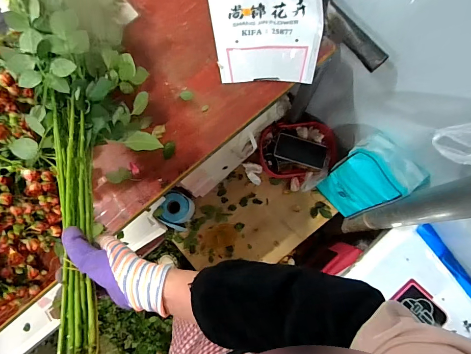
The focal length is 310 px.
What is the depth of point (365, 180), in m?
0.722
